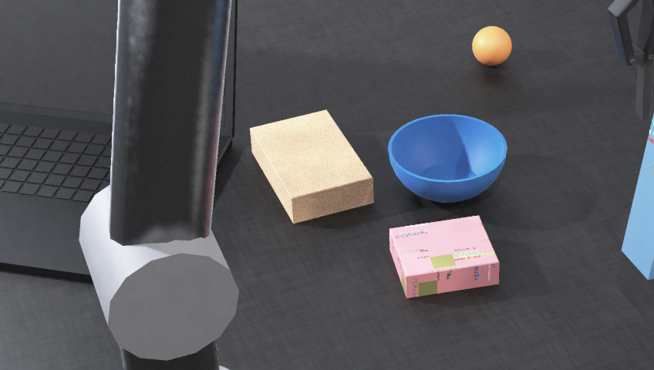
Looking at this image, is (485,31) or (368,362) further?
(485,31)

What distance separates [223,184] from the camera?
1489 millimetres

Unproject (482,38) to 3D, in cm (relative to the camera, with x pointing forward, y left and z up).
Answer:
(162.0, -16.8, 15.8)

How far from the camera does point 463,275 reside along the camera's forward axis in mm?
1333

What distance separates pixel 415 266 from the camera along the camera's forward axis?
133.1 centimetres

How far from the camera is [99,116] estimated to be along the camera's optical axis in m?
1.568

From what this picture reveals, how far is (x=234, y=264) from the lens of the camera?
4.550ft

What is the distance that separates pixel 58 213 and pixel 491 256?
0.420 meters

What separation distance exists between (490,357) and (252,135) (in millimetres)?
375

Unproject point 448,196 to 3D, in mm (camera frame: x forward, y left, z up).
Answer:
(1412, -114, -11)

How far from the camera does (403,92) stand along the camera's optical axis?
1610 mm

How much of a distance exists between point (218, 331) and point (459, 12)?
759mm

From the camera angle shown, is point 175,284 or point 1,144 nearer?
point 175,284

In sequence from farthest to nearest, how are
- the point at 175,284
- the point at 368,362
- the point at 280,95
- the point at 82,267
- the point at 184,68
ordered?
the point at 280,95
the point at 82,267
the point at 368,362
the point at 175,284
the point at 184,68

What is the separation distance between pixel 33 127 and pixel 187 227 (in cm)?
56.7

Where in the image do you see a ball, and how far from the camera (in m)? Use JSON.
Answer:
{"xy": [491, 45], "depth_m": 1.615}

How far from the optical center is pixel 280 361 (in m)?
1.279

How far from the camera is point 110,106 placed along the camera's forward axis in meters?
1.561
